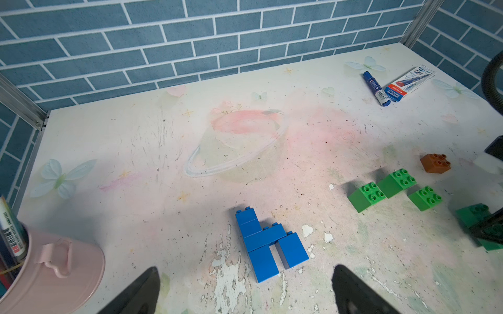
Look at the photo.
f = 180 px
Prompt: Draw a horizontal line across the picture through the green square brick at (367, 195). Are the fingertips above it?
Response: no

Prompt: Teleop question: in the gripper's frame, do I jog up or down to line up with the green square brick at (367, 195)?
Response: down

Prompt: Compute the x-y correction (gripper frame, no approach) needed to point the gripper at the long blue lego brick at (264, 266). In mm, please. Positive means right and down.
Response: 26, 140

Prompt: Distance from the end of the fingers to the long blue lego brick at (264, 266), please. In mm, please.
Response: 174

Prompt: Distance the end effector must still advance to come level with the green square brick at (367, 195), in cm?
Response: 17.7

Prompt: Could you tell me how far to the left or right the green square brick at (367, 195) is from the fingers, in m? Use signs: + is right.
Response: 0.201

